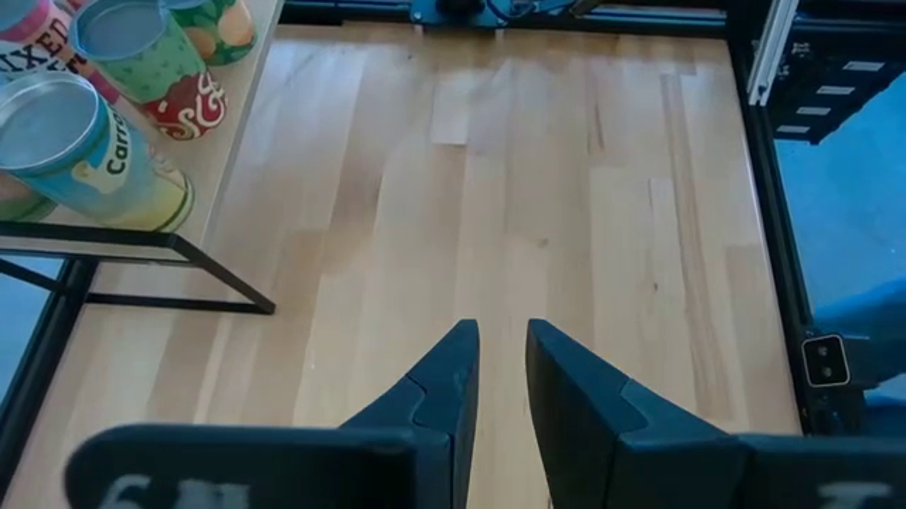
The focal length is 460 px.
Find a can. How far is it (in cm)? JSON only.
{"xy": [77, 153], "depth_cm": 25.1}
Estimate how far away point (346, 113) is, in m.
0.558
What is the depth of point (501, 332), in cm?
45.5
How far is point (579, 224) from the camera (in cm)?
50.0
